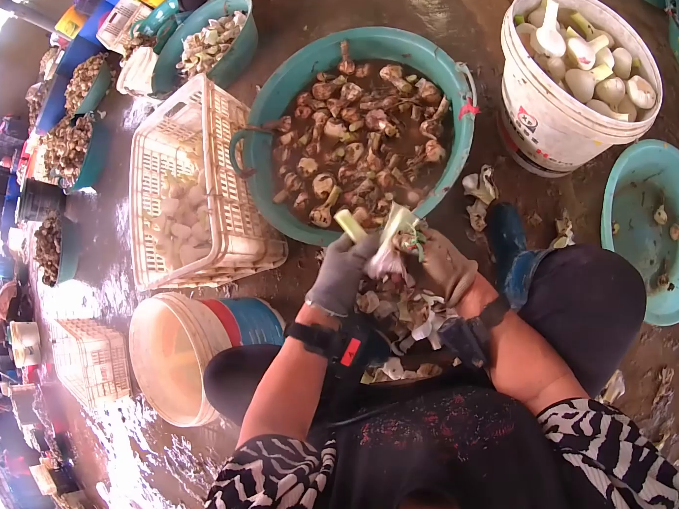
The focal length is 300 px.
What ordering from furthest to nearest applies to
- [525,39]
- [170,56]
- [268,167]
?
[170,56]
[268,167]
[525,39]

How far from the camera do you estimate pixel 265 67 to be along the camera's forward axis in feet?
3.08

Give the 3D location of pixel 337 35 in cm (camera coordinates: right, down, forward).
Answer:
(-0.5, -53.8, 60.5)

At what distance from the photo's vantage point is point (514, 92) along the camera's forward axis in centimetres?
40.7

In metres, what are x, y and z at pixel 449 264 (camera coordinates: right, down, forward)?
(0.132, 0.012, 0.350)

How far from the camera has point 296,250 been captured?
32.87 inches

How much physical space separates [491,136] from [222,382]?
30.10 inches

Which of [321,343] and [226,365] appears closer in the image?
[321,343]

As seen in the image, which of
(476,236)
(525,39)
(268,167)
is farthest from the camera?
(268,167)

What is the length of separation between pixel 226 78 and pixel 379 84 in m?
0.62

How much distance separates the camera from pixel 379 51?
62.0 centimetres

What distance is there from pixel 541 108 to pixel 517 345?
0.35 meters

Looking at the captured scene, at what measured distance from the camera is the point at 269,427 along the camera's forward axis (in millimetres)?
305

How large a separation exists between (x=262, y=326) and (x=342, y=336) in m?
0.37

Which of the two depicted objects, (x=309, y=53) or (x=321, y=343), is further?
(x=309, y=53)

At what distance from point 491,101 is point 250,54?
2.834ft

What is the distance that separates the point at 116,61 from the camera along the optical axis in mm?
1474

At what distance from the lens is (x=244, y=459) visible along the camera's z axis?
0.773 ft

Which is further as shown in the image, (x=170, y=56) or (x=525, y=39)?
(x=170, y=56)

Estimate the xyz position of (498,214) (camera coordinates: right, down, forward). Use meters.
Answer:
(0.344, -0.085, 0.591)

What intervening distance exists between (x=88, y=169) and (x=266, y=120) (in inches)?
67.30

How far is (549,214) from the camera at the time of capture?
22.71 inches

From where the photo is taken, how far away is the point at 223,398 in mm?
434
